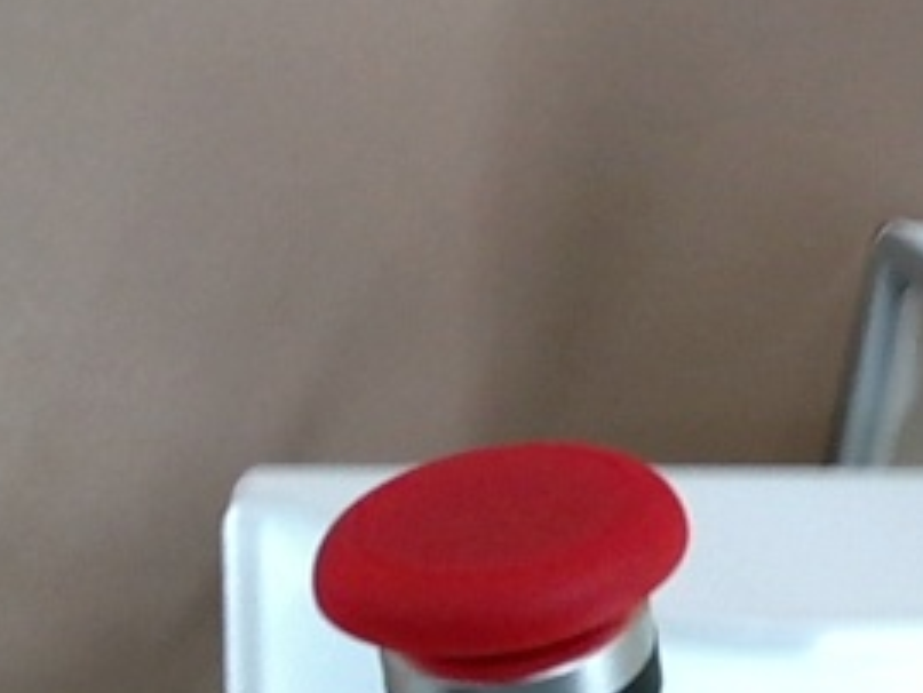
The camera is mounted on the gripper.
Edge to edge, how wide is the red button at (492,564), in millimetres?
39
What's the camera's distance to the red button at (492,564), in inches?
5.3
